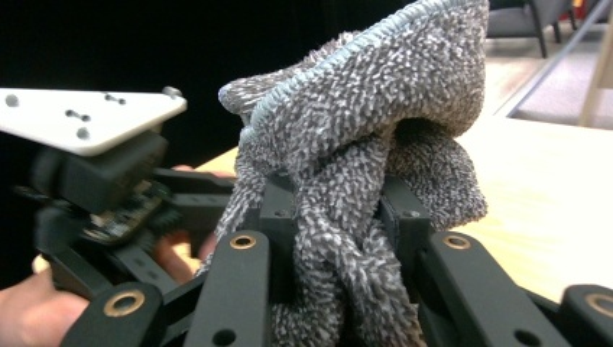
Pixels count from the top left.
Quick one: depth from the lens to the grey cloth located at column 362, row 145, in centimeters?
About 8 centimeters from the camera.
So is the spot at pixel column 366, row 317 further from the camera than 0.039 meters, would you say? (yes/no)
yes
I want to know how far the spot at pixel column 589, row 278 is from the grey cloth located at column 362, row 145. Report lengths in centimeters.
About 27 centimeters, straight-line.
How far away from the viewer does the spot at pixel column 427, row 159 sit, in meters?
0.10 meters, roughly.
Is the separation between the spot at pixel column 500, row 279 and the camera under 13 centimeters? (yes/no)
yes
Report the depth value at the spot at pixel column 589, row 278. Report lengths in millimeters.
238 millimeters.
